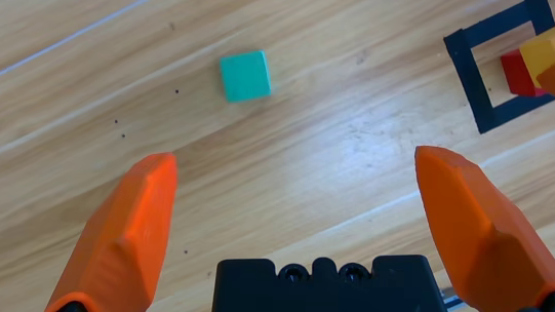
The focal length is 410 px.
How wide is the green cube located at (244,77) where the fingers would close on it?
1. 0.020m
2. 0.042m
2.
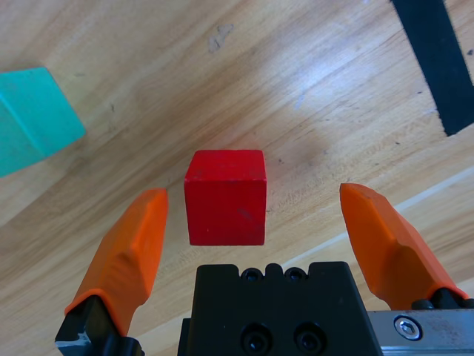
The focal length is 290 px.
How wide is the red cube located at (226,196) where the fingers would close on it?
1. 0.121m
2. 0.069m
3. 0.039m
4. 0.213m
3.
